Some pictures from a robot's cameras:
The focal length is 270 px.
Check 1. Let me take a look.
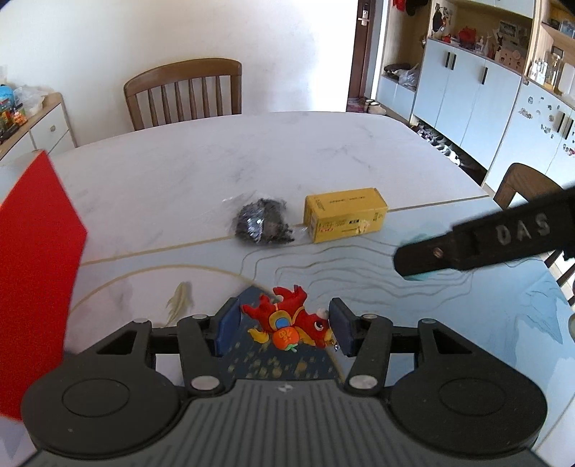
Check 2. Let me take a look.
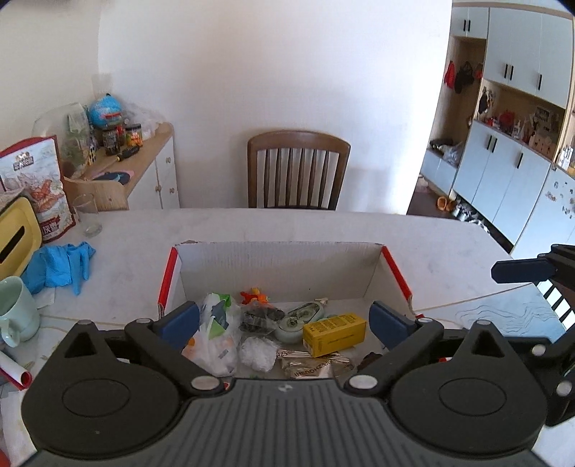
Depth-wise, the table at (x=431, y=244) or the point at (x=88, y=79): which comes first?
the table at (x=431, y=244)

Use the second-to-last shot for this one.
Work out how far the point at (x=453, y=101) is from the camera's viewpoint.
1632 mm

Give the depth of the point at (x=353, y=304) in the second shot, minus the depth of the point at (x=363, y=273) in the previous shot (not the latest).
185 mm

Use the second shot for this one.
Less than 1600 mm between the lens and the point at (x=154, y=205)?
yes

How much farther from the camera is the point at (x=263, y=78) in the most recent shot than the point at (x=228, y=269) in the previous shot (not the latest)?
755 mm

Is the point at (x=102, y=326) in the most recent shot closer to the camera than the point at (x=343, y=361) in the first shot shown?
no

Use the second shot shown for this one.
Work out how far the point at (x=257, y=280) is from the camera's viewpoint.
362 mm

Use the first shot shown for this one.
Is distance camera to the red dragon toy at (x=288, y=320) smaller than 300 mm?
yes

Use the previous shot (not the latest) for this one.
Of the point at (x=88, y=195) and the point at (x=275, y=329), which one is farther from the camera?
the point at (x=88, y=195)

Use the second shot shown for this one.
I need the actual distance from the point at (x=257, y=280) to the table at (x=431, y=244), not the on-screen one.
425 mm

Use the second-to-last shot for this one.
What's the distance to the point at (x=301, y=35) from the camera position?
876 mm

